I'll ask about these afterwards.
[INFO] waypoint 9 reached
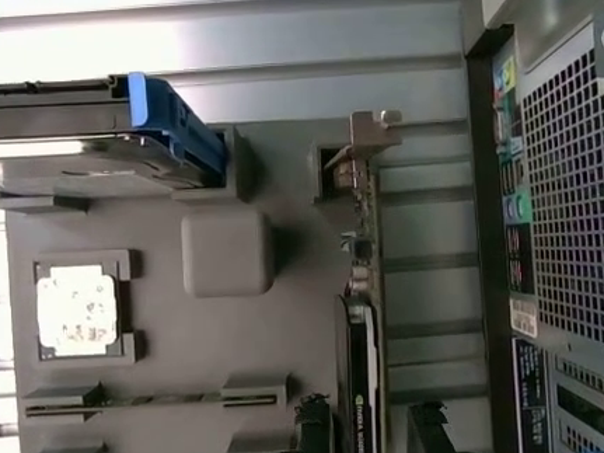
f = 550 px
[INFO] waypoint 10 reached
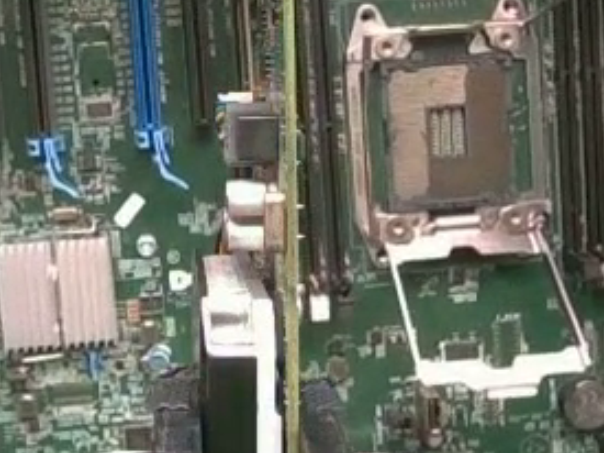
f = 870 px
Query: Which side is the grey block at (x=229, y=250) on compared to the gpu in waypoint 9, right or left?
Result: Left.
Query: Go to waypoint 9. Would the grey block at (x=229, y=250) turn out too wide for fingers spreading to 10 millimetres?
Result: Yes.
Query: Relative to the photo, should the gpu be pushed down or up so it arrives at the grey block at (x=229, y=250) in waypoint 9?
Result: Up.
